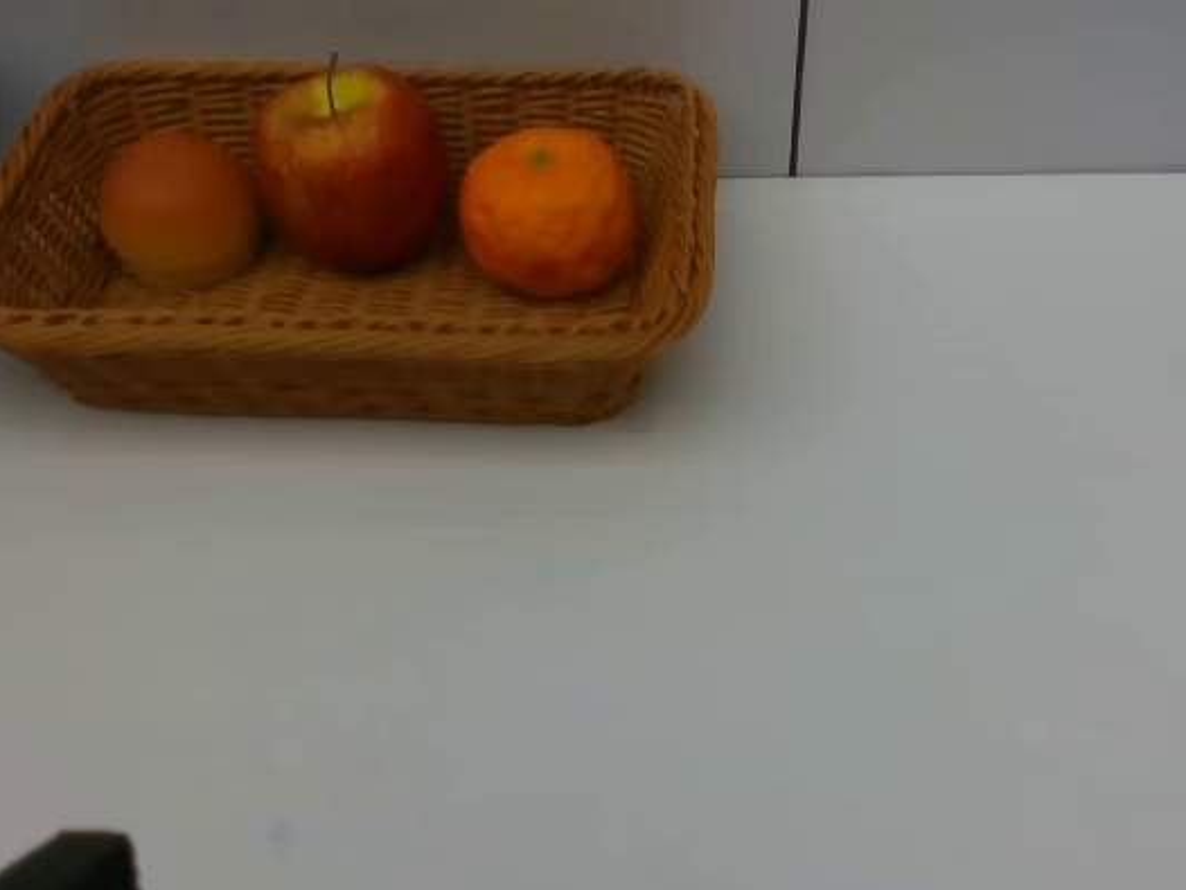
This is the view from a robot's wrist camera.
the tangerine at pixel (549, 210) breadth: 8 cm
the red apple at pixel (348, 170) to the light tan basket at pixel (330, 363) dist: 10 cm
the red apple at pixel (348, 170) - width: 8 cm
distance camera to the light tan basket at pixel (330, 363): 52 cm
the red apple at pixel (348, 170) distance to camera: 57 cm
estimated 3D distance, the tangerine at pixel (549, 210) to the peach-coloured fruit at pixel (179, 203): 16 cm
